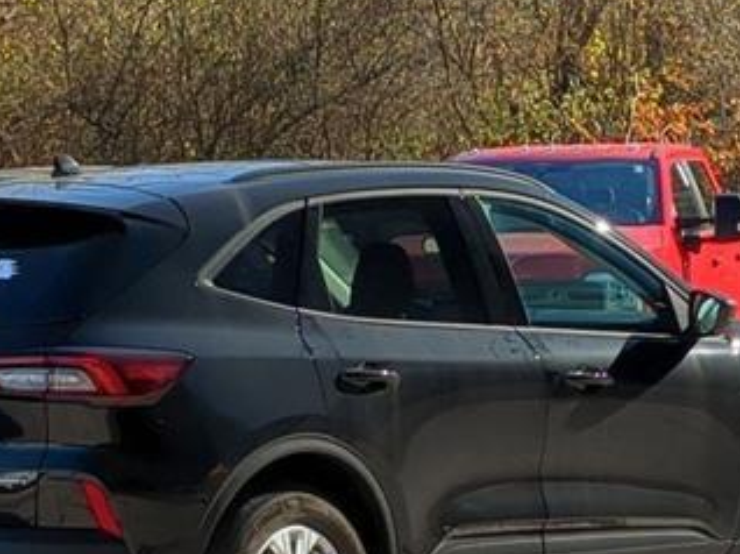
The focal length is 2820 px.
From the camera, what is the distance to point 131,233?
27.5 ft

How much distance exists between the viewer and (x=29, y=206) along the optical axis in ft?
27.8

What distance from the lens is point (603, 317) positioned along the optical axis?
9.63 metres

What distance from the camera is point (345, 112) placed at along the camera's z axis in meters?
26.0

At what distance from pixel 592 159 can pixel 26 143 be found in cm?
866

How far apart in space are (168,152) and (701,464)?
1619cm

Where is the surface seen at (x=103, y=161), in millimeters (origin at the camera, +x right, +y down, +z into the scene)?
(-2397, -1036, 25337)

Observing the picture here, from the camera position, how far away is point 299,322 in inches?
338

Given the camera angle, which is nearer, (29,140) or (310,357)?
(310,357)

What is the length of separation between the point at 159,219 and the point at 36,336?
0.58 m

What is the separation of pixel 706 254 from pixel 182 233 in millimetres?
10237

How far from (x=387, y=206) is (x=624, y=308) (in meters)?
1.07

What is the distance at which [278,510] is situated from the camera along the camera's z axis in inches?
328

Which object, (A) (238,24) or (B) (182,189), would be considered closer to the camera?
(B) (182,189)

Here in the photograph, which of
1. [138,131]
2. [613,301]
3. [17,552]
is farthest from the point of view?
[138,131]

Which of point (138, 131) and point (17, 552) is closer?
point (17, 552)

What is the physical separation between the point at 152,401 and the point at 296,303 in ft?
2.50

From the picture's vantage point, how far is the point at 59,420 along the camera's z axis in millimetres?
7997

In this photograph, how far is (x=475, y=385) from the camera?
354 inches

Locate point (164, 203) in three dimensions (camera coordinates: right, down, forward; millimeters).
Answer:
(-623, -222, 8518)

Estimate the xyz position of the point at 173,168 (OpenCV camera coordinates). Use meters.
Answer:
(-0.64, -0.35, 9.15)

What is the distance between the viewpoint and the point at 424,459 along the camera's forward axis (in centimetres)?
880

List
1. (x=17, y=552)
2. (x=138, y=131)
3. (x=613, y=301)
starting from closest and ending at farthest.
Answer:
(x=17, y=552) < (x=613, y=301) < (x=138, y=131)
